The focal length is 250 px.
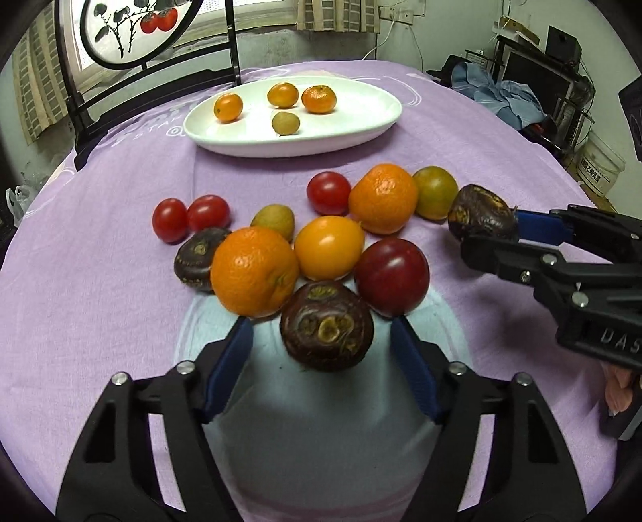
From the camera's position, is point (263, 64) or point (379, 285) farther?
point (263, 64)

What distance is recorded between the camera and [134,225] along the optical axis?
16.3 cm

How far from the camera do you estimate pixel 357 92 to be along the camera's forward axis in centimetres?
29.4

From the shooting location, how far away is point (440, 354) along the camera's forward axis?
79mm

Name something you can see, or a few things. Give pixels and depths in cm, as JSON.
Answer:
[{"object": "purple tablecloth", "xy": [120, 200], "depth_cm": 18.4}, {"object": "white plate", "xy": [360, 132], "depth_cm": 18.2}]

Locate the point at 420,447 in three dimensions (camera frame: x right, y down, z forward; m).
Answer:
(0.046, 0.090, 0.081)

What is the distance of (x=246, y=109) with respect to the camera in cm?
28.7

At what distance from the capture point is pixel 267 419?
0.304 feet

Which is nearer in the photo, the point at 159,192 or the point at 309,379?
the point at 309,379

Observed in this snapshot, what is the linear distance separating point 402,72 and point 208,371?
60.7 cm

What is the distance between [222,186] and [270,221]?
8.3cm

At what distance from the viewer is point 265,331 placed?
0.120 metres

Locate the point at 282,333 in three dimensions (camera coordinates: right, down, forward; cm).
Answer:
(-1.7, 3.4, 10.4)

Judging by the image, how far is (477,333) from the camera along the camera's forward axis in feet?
0.378

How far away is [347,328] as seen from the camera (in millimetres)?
102

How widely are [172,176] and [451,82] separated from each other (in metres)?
1.143

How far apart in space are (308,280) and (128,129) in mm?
475

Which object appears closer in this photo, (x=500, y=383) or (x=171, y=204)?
(x=500, y=383)
